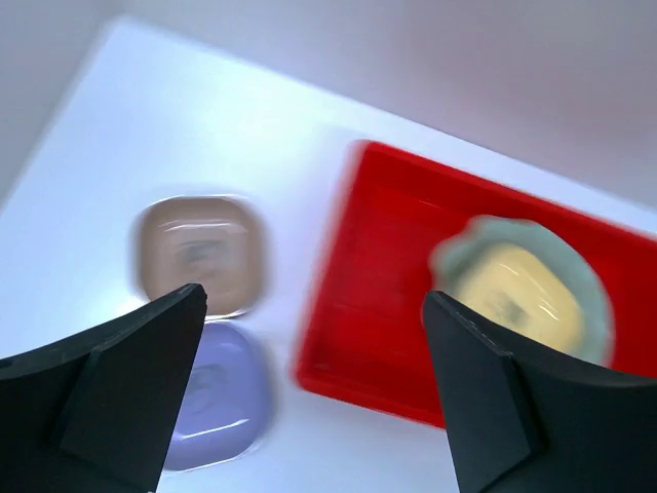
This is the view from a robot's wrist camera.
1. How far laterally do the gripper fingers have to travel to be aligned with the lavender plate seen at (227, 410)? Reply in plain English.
I'd say 0.106 m to the left.
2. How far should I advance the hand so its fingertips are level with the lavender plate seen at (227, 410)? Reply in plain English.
Close to 0.062 m.
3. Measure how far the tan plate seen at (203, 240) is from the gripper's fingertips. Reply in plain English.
0.369 m.
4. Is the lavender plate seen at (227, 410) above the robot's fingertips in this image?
No.
